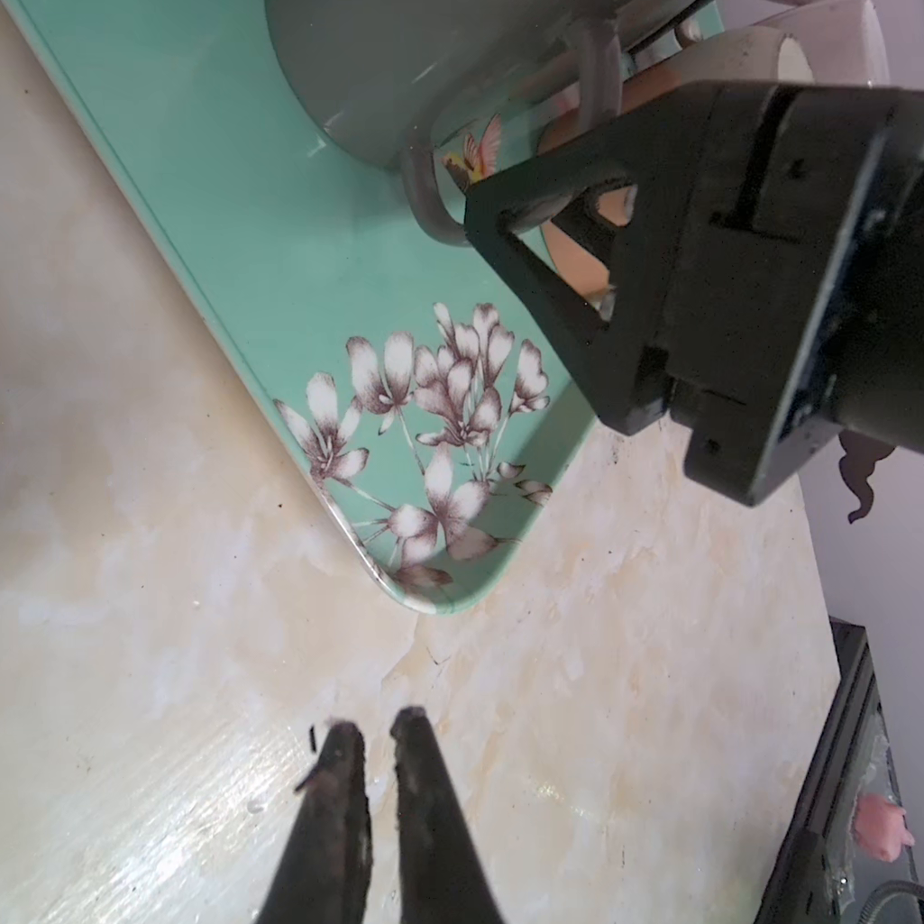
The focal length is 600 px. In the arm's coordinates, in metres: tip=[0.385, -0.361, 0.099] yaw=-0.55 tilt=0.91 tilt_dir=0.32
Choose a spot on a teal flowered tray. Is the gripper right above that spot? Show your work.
Teal flowered tray: pixel (373, 332)
Where the gripper would land: (164, 671)
Offset right in the image ~ 0.064 m
Offset up in the image ~ 0.096 m
Image right, in the arm's axes = (cos(yaw), sin(yaw)) = (cos(-0.55), sin(-0.55)) = (0.853, -0.523)
Image up, in the arm's axes = (-sin(yaw), cos(yaw)) = (0.523, 0.853)
Move = offset right * image right + offset up * image up = 0.064 * (0.853, -0.523) + 0.096 * (0.523, 0.853) = (0.105, 0.048) m
New position = tip + move = (0.385, -0.361) + (0.105, 0.048) = (0.490, -0.313) m
Distance to move = sqrt(0.105**2 + 0.048**2) = 0.115 m
Lined up (within 0.02 m)? 0.115 >= 0.02, so no
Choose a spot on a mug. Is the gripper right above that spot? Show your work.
Mug: pixel (445, 8)
Where the gripper would land: (164, 671)
Offset right in the image ~ 0.038 m
Offset up in the image ~ 0.157 m
Image right, in the arm's axes = (cos(yaw), sin(yaw)) = (cos(-0.55), sin(-0.55)) = (0.853, -0.523)
Image up, in the arm's axes = (-sin(yaw), cos(yaw)) = (0.523, 0.853)
Move = offset right * image right + offset up * image up = 0.038 * (0.853, -0.523) + 0.157 * (0.523, 0.853) = (0.115, 0.114) m
New position = tip + move = (0.385, -0.361) + (0.115, 0.114) = (0.500, -0.247) m
Distance to move = sqrt(0.115**2 + 0.114**2) = 0.162 m
Lined up (within 0.02 m)? 0.162 >= 0.02, so no
